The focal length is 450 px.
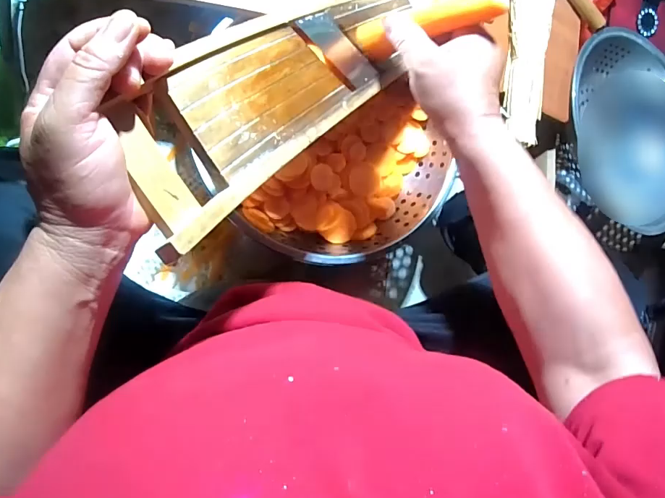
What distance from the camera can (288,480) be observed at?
0.155 metres

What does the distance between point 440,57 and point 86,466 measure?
1.131 ft

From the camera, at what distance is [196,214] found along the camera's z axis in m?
0.224

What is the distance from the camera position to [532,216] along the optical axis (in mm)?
288

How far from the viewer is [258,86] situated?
274mm

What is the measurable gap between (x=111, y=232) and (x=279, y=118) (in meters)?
0.132

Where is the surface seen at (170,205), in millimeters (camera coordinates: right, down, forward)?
(-85, -23, 223)

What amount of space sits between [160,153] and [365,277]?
1.995 ft

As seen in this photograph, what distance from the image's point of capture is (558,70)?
57.1cm

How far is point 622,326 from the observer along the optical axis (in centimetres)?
25.1

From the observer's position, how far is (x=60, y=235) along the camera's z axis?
18.4cm

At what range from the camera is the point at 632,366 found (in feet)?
0.761

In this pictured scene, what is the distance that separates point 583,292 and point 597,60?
0.654 m

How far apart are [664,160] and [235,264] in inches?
32.40

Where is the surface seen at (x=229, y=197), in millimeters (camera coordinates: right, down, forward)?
(-56, -29, 238)

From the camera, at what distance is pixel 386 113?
1.806 feet

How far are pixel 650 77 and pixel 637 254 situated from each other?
1.238ft

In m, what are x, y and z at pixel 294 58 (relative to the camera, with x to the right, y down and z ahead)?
(-0.029, -0.139, 0.303)
